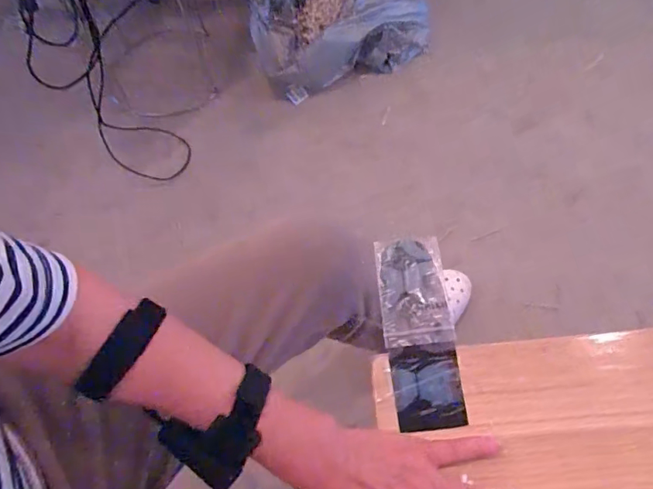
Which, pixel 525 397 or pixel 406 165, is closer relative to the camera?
pixel 525 397

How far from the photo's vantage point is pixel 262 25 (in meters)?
1.267

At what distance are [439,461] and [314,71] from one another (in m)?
1.091

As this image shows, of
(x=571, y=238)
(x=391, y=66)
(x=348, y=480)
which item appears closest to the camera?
(x=348, y=480)

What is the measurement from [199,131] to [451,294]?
0.835m

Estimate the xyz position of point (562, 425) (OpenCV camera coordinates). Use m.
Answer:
(0.205, 0.156, 0.387)

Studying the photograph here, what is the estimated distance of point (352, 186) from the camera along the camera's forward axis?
1.213 metres

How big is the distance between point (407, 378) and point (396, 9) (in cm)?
112.1

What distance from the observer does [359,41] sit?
1177 mm

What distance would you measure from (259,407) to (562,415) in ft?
0.859

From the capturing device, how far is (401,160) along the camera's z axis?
3.832ft

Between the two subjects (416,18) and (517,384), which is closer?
(517,384)

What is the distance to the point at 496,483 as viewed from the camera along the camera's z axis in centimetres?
37.2

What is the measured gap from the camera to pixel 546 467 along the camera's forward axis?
0.375m

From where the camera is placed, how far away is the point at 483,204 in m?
1.049

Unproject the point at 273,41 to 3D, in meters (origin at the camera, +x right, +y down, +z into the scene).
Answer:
(-0.148, -0.579, 1.270)

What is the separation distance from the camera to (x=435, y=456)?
371 mm

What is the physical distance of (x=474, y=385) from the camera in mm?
405

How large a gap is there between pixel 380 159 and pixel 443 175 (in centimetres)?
17.5

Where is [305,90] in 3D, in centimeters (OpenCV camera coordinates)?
(-5.5, -43.3, 125.5)

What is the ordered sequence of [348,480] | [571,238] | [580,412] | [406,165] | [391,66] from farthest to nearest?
1. [391,66]
2. [406,165]
3. [571,238]
4. [580,412]
5. [348,480]

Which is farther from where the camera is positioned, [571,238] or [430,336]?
[571,238]
